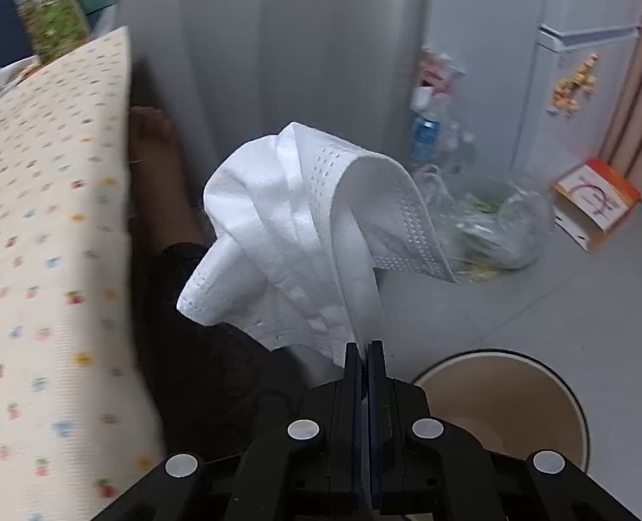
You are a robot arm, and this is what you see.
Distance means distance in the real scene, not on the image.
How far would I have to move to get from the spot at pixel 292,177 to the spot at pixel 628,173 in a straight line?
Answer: 1303 mm
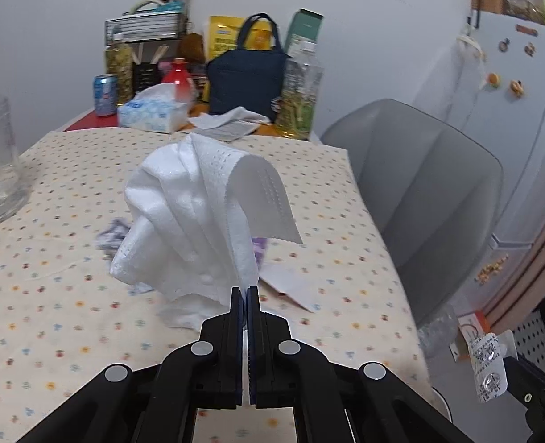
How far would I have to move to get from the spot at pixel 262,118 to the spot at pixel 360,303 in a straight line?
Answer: 528 mm
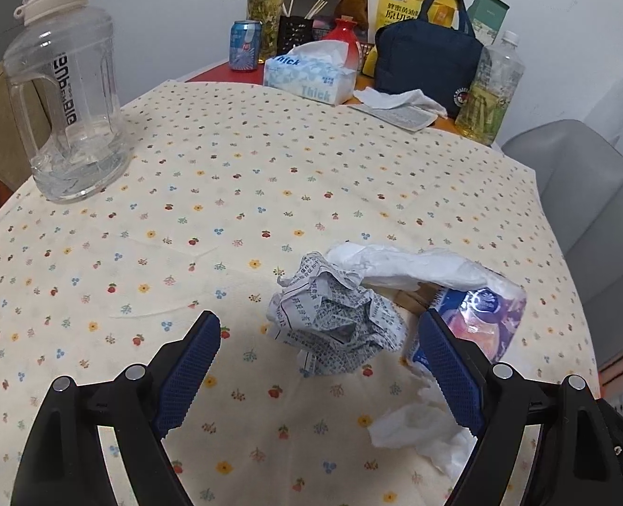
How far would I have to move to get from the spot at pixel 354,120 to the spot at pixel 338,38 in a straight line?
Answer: 229 mm
